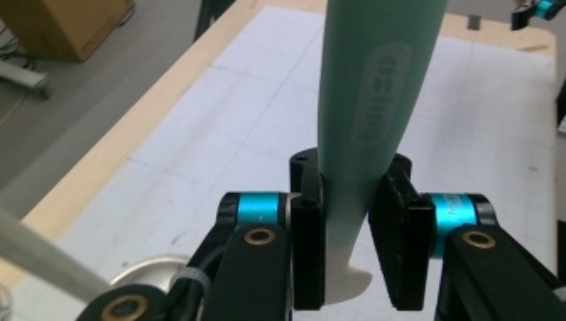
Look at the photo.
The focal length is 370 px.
Which has more distance from the camera: the surface at <112, 44> or the surface at <249, 102>?
A: the surface at <249, 102> B: the surface at <112, 44>
Answer:
B: the surface at <112, 44>
How far is the surface at <299, 90> from where the picture was taken?
A: 26.1 centimetres B: 54.0 centimetres C: 111.9 centimetres
Answer:
B: 54.0 centimetres
The surface at <472, 137> and the surface at <499, 70>: which is further from the camera?
A: the surface at <472, 137> B: the surface at <499, 70>
Answer:
B: the surface at <499, 70>
